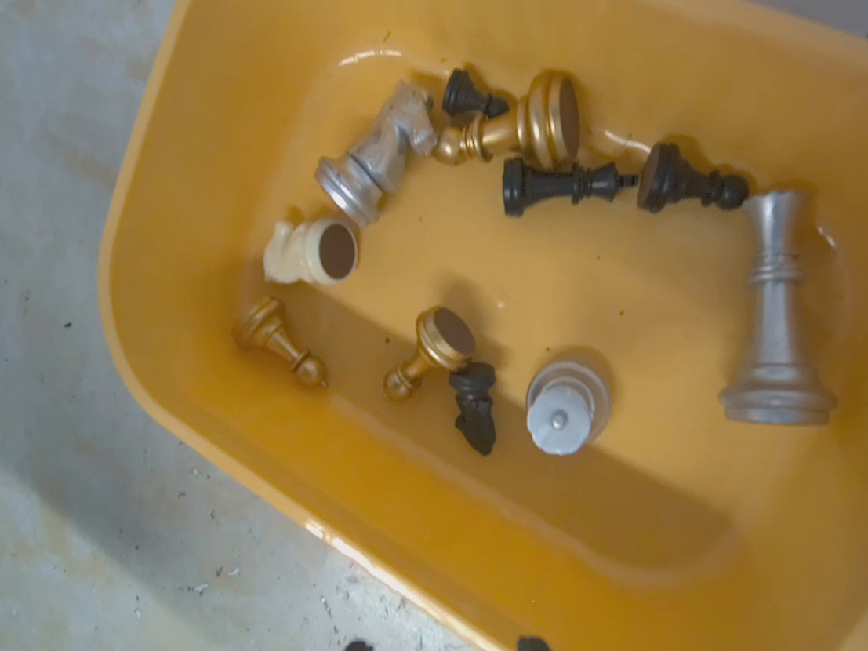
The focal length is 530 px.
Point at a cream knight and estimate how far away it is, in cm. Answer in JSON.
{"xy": [310, 250], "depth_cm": 20.2}
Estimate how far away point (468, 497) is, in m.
0.202
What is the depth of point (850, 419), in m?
0.159
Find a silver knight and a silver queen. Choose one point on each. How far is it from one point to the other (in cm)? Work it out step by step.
Silver knight: pixel (378, 157), depth ≈ 19.5 cm
Silver queen: pixel (773, 308), depth ≈ 16.2 cm
Difference in the image plane ≈ 13.7 cm
Depth difference = 19.5 − 16.2 = 3.3 cm
Total distance = √(difference in the image plane² + depth difference²) = √(13.7² + 3.3²) = 14.1 cm
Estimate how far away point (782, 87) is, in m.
0.136
